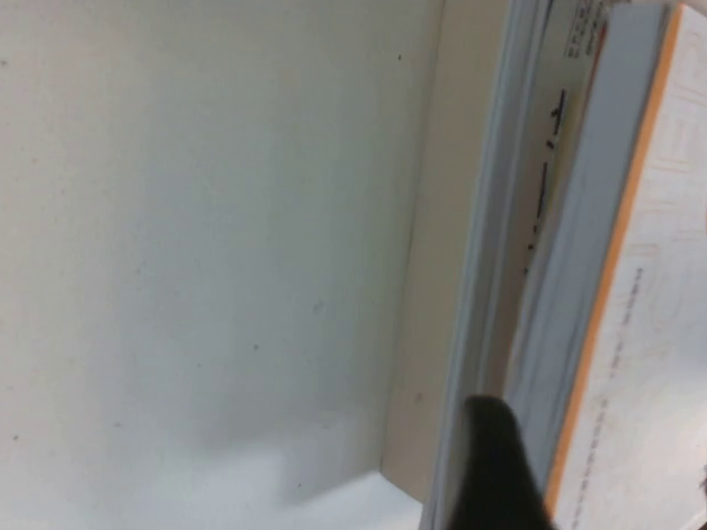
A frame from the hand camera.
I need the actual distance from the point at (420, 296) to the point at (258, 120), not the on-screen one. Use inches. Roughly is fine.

4in or so.

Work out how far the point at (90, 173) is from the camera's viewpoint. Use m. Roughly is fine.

0.17m, roughly.

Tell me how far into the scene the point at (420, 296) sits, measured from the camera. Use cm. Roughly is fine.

The depth is 25cm.

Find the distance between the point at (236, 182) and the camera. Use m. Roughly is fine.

It's roughly 0.20m from the lens.

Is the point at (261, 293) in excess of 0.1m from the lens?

yep

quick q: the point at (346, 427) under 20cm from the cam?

nope

